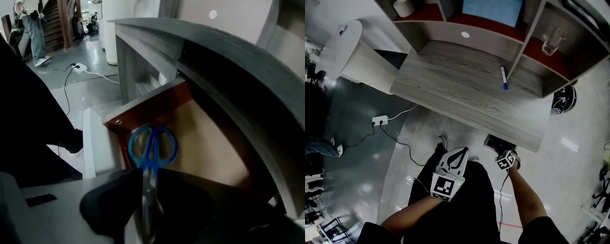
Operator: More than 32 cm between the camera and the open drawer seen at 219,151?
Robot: no
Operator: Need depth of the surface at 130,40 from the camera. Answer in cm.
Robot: 26
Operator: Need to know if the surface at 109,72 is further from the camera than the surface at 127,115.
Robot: yes
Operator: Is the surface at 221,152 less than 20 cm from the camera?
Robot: yes
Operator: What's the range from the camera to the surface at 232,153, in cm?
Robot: 12
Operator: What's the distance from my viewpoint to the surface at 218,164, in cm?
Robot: 12
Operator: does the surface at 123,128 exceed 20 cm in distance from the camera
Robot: no
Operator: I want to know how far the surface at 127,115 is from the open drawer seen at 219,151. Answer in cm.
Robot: 15
